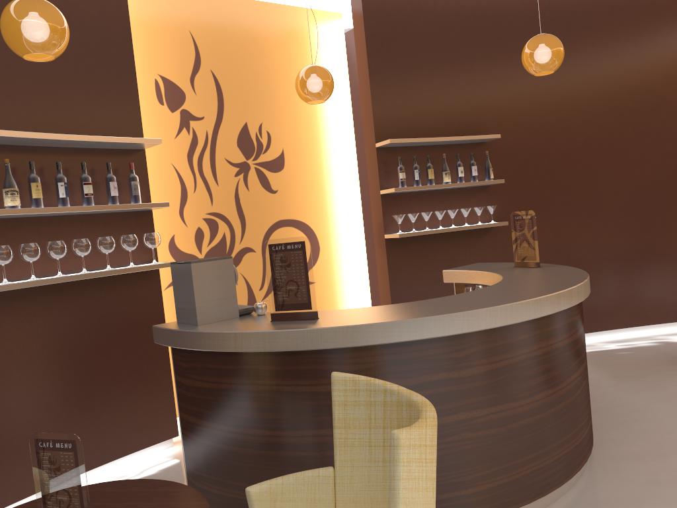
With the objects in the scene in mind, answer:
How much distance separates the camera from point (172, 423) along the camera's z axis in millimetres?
4360

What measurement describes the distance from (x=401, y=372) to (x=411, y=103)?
3.67m

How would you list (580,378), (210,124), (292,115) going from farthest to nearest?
(292,115)
(210,124)
(580,378)

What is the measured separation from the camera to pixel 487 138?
18.9 feet

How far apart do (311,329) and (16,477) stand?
2231mm

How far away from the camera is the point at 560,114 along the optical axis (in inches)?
246

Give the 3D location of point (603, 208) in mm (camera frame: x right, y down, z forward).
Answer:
(2875, -498, 6350)

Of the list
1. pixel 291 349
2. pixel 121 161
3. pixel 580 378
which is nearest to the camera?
pixel 291 349

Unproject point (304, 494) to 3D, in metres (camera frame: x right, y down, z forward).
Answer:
(-0.12, 0.86, 2.10)

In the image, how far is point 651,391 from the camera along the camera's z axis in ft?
15.1

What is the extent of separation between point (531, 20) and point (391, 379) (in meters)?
4.92

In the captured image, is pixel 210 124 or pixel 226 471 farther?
pixel 210 124

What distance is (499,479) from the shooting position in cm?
282

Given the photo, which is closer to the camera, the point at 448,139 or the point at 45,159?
the point at 45,159

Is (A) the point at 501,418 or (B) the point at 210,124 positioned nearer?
(A) the point at 501,418

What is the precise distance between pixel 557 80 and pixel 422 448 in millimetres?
5647

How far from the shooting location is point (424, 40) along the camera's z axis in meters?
5.79

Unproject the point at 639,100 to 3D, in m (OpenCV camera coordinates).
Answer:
(3.26, -1.65, 6.34)

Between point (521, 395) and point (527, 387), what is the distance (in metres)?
0.06

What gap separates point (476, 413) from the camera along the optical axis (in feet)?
9.08

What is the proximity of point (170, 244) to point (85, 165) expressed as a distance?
1.45 m

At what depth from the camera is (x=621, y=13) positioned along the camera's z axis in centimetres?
628

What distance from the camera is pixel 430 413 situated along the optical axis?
1680mm
